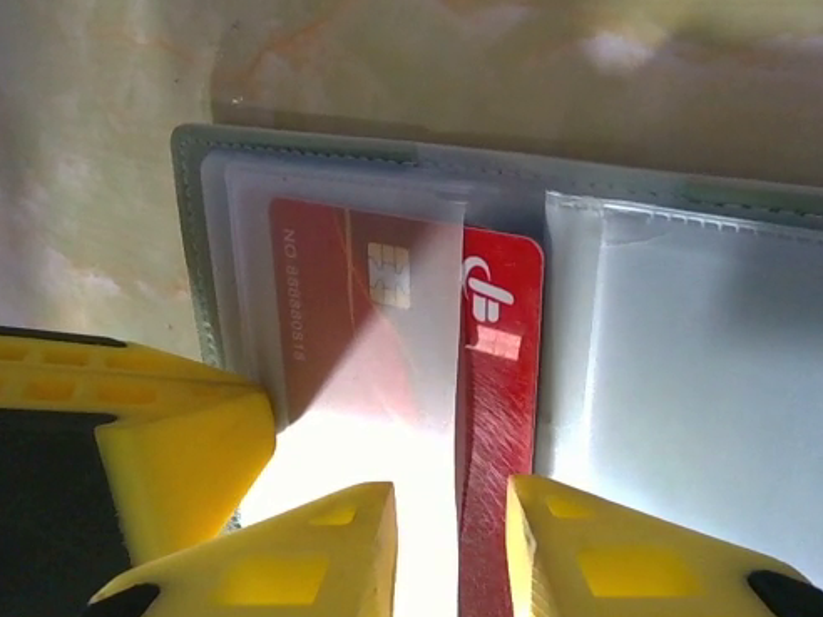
To avoid the card holder near (756, 353), the gripper should sidestep left.
direction to move the card holder near (756, 353) to reach the red credit card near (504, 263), left or right: left
